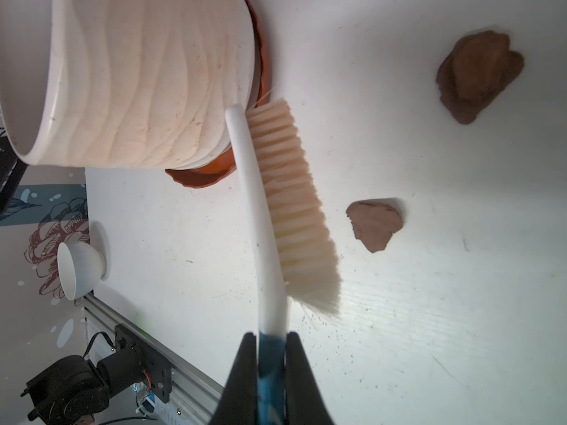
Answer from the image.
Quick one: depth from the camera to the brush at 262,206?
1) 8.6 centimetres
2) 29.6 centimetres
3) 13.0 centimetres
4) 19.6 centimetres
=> 1
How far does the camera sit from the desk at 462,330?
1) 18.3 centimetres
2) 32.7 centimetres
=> 1
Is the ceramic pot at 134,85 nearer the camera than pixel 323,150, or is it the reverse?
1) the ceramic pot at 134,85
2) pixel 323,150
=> 1
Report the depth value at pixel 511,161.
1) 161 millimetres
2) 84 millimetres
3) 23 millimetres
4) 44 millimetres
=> 1
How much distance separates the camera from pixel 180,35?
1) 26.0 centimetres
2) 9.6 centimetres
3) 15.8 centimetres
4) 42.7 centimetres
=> 3
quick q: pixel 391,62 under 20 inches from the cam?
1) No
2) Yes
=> 2
